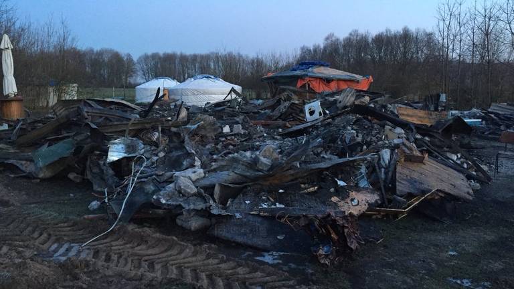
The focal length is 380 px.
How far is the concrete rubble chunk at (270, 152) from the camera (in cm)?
564.1
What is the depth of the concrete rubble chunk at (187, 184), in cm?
463.3
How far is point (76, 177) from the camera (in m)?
6.641
